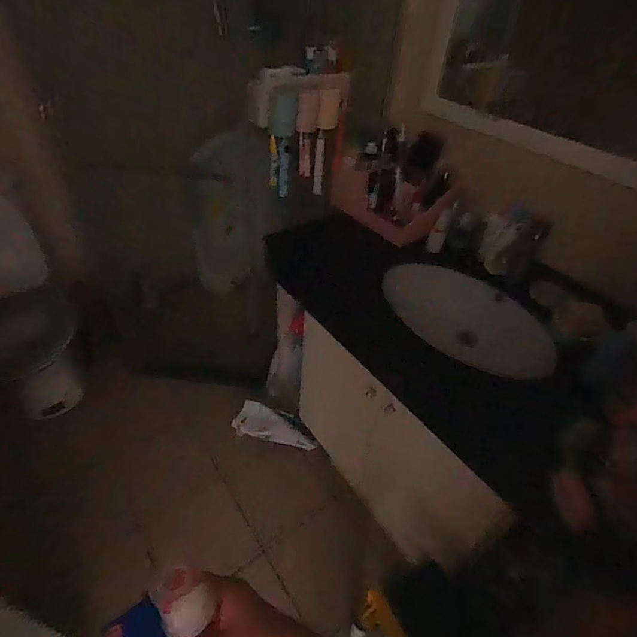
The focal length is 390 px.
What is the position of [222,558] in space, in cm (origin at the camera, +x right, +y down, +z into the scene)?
(-29.8, 74.4, 122.4)

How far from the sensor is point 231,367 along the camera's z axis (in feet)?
4.920

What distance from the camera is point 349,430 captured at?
1.313m

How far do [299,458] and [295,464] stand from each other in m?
0.026

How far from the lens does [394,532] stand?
1157 mm

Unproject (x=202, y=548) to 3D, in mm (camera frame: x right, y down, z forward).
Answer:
(-364, 720, 1233)

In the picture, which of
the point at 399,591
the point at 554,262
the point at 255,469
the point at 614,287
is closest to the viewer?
the point at 614,287

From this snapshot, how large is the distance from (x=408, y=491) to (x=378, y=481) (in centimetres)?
14.1

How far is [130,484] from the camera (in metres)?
1.276

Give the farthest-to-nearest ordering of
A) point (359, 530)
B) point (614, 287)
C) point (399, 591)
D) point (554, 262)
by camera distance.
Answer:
point (359, 530) → point (399, 591) → point (554, 262) → point (614, 287)

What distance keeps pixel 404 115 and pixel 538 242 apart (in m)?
0.561

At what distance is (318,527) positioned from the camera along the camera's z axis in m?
1.278

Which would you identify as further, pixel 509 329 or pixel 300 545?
pixel 300 545

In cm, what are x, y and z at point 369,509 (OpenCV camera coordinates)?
(16.4, 61.7, 127.5)

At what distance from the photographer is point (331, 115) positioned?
1068mm

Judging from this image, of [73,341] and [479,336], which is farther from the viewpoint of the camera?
[73,341]

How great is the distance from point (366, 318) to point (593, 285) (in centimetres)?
62.2

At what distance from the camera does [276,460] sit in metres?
1.421

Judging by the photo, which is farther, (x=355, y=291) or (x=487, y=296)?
(x=355, y=291)

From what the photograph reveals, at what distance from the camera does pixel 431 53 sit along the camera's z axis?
107.7 centimetres

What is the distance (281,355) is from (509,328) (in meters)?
0.779

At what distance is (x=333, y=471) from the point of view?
4.531 ft

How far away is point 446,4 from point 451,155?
1.188 ft
